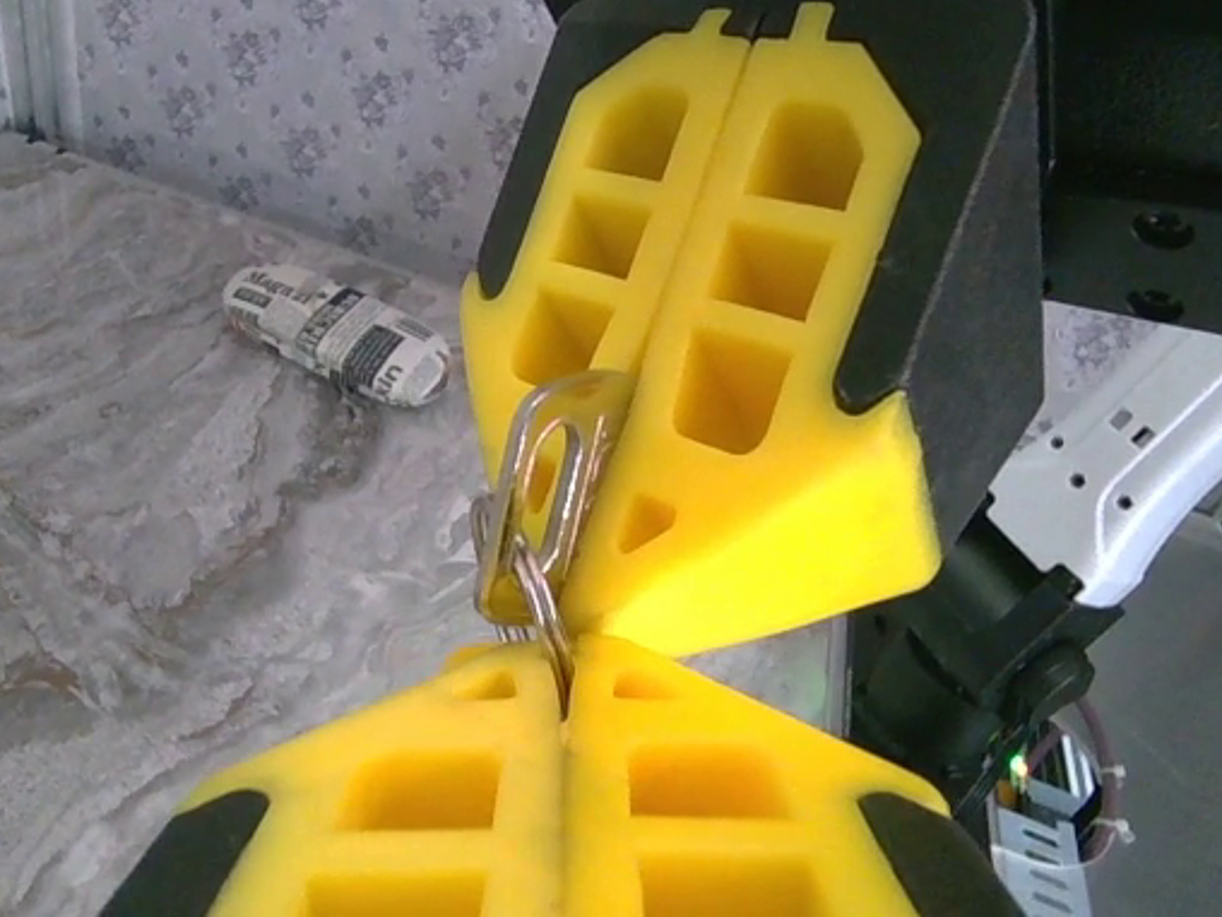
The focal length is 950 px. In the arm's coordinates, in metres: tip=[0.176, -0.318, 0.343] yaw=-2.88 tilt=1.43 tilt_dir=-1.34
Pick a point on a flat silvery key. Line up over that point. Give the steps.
Flat silvery key: at (573, 444)
Spot straight below the gripper: (561, 696)
Gap right in the picture ≈ -0.003 m
Gap up in the picture ≈ 0.012 m
Picture right, in the arm's axes = (cos(yaw), sin(yaw)) = (cos(-2.88), sin(-2.88)) = (-0.966, -0.259)
Picture up, in the arm's axes = (-sin(yaw), cos(yaw)) = (0.259, -0.966)
Move = gap right · picture right + gap up · picture up = -0.003 · (-0.966, -0.259) + 0.012 · (0.259, -0.966) = (0.006, -0.011) m
Goal = tip + move = (0.176, -0.318) + (0.006, -0.011) = (0.182, -0.329) m
Length of the move = √(0.006² + (-0.011)²) = 0.013 m
Lined up before the move (within 0.02 m)? 0.013 < 0.02, so yes
